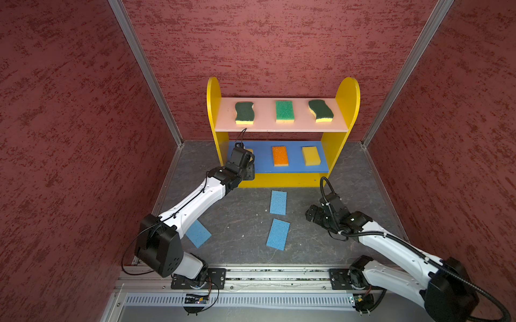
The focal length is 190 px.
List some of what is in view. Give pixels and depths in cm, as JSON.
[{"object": "bright green rectangular sponge", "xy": [285, 113], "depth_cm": 73.2}, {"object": "yellow sponge", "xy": [312, 157], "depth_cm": 94.1}, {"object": "orange sponge", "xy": [280, 154], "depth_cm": 95.9}, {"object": "aluminium mounting rail", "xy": [129, 278], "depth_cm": 78.0}, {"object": "yellow wooden shelf unit", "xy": [213, 90], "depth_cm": 65.2}, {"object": "white slotted cable duct", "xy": [130, 299], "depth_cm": 72.5}]
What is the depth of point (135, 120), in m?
0.858
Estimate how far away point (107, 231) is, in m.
0.708
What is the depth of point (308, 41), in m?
0.806
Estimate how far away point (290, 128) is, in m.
0.711
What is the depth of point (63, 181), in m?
0.547
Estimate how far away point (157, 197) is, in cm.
104.2
